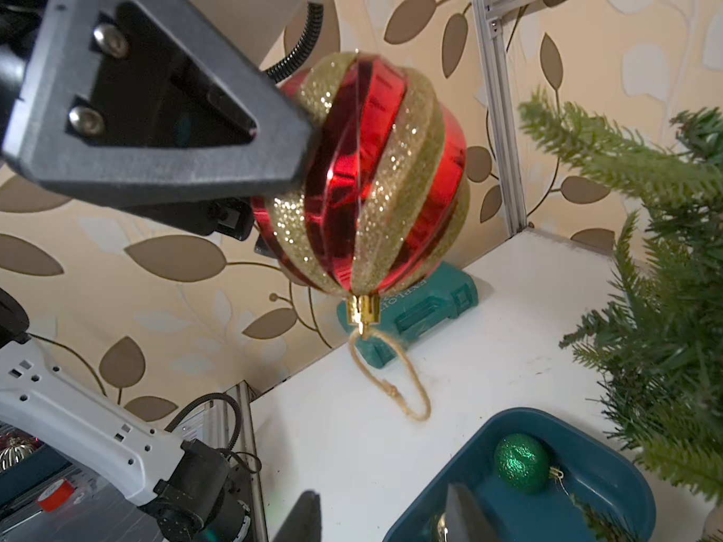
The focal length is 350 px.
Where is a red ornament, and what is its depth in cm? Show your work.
Location: (371, 174)
Edges: (278, 260), (437, 96)
Span in the image = sqrt((437 - 278)^2 + (260 - 96)^2) = 228 px
True span ≈ 6.2 cm
Depth = focal length * true span / span in the image = 350 * 6.2 / 228 = 9.5 cm
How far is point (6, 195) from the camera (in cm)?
52.3
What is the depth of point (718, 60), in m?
0.420
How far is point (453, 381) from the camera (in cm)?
56.5
